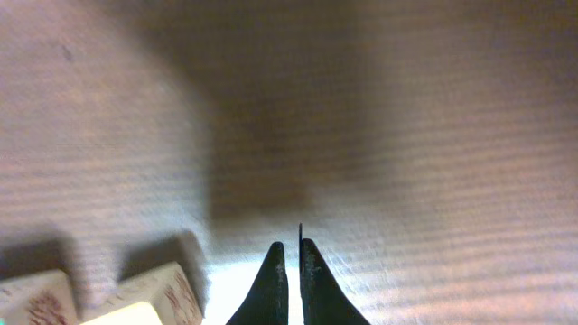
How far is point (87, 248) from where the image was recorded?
0.394ft

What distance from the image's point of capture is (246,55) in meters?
0.119

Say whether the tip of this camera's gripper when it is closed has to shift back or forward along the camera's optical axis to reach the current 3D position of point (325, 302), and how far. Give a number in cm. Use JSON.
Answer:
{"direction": "back", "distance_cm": 3.7}

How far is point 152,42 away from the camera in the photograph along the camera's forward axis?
0.116m

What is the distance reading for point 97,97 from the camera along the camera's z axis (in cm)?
11.6

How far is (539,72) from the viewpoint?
127 millimetres

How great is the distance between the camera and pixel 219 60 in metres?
0.118

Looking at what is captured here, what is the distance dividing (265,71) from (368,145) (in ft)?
0.174

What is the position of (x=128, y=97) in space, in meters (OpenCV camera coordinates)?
(-0.063, -0.025, 0.117)

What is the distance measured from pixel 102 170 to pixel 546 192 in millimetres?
194

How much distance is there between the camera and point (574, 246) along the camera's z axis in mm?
135

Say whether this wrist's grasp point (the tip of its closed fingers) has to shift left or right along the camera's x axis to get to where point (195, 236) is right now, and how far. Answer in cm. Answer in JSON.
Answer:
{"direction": "left", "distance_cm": 3.8}

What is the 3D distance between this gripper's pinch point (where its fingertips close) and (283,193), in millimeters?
36

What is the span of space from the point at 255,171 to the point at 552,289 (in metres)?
0.148

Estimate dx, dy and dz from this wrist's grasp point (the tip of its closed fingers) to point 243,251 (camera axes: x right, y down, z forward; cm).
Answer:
(-1.8, 0.4, 3.0)

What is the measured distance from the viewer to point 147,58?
0.381ft

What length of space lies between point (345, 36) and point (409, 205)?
77 millimetres

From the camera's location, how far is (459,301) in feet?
0.435

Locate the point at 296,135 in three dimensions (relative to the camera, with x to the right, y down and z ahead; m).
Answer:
(0.004, -0.010, 0.122)

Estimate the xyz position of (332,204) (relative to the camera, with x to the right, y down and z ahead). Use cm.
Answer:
(2.0, 1.9, 12.5)

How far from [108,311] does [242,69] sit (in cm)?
9.9

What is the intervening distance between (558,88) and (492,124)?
34mm
